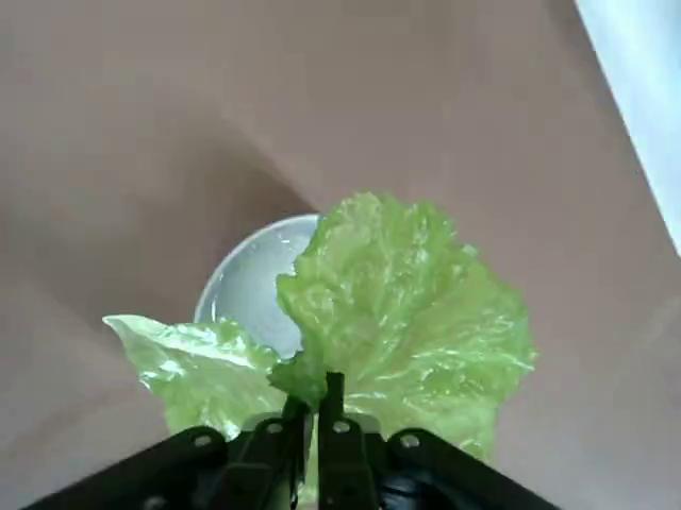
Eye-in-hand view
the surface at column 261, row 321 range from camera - 0.238 m
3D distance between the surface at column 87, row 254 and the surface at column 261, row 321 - 0.094 m
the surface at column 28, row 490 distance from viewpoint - 0.199 m
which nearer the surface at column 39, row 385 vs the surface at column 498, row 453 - the surface at column 39, row 385
